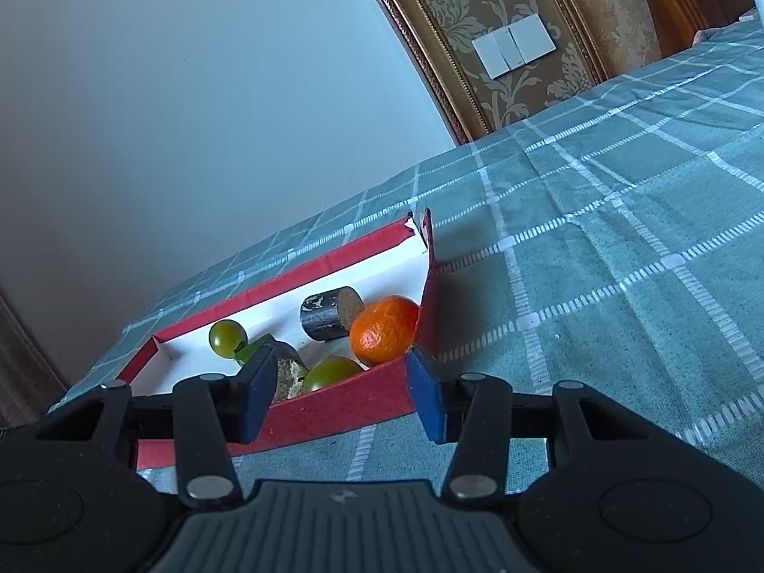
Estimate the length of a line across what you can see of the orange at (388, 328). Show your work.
Real size ≈ 4.1 cm
Edge pixels: (351, 347), (418, 314)
Apparent size = sqrt((418 - 351)^2 + (347 - 314)^2) = 75 px
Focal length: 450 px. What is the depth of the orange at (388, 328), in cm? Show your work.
Depth = focal length * real size / apparent size = 450 * 4.1 / 75 = 24.6 cm
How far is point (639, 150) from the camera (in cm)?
32.2
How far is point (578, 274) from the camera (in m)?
0.23
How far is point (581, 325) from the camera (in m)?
0.20
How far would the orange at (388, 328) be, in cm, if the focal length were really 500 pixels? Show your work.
Depth = focal length * real size / apparent size = 500 * 4.1 / 75 = 27.3 cm
